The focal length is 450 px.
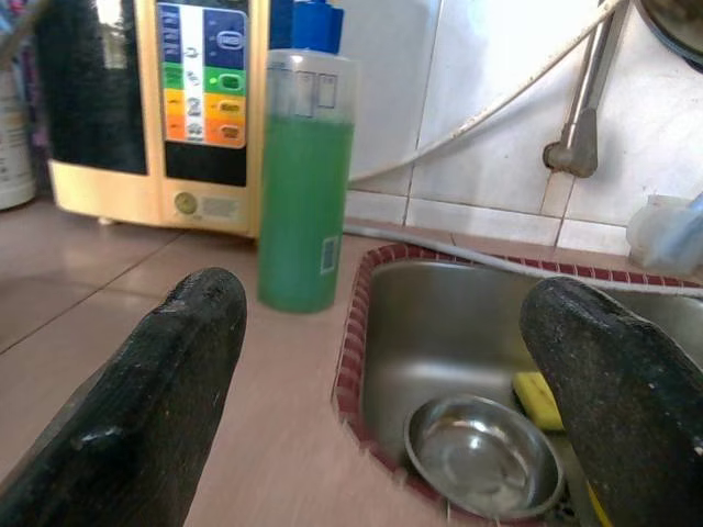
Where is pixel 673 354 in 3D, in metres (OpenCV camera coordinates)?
(0.048, 0.014, 0.067)

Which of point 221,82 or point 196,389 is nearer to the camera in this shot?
point 196,389

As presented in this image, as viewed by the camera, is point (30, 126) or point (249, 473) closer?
point (249, 473)

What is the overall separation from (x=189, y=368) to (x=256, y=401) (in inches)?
6.72

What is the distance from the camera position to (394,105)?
0.504m

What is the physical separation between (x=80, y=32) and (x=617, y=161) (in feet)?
1.786

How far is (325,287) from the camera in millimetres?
320

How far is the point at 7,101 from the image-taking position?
0.404m

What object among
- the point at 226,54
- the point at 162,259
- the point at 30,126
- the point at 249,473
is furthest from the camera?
the point at 30,126

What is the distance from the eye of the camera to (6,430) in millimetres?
194

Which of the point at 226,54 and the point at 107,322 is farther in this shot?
the point at 226,54

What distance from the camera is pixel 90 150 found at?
372mm

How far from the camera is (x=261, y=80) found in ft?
1.106

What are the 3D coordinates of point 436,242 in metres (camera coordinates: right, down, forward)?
(0.086, -0.019, 0.480)

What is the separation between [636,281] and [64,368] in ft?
1.706

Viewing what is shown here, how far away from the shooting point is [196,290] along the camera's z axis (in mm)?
87

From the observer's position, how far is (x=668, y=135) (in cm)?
49.8

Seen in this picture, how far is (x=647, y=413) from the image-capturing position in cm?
6.4

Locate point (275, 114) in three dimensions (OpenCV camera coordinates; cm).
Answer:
(-5.0, -8.9, 27.2)

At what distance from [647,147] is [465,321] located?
11.31 inches

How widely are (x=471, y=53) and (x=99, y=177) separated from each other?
1.286 feet

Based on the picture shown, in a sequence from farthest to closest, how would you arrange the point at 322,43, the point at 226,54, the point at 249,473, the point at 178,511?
the point at 226,54 → the point at 322,43 → the point at 249,473 → the point at 178,511

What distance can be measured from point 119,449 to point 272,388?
0.194 m
